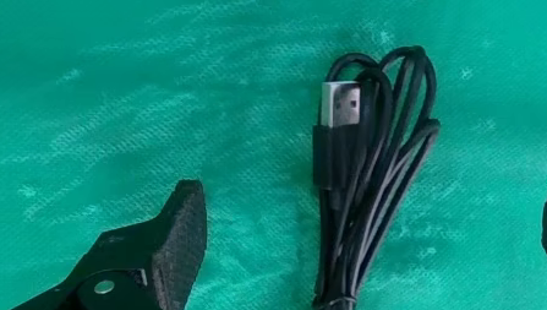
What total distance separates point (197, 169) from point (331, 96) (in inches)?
1.74

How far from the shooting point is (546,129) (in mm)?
161

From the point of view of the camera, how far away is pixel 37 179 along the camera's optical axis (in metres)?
0.16

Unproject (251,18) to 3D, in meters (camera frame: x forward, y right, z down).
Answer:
(0.151, -0.006, -0.038)

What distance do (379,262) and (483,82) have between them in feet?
0.21

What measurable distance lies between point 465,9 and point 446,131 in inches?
1.45

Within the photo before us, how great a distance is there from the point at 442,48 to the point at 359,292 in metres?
0.08

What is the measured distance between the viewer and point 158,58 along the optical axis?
152 mm

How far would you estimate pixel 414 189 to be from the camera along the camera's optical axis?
162 mm

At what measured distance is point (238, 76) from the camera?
154mm

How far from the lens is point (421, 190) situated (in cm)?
16.3

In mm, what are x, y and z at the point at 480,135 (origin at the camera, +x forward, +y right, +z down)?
(161, 65, -6)

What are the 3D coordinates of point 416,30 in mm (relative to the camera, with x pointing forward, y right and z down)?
(154, 42, -37)

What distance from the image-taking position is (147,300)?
0.320 feet

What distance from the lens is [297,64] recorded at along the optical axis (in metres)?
0.15

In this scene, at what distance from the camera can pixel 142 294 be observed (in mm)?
99

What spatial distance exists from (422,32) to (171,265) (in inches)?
3.76

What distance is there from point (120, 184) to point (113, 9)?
0.157 feet
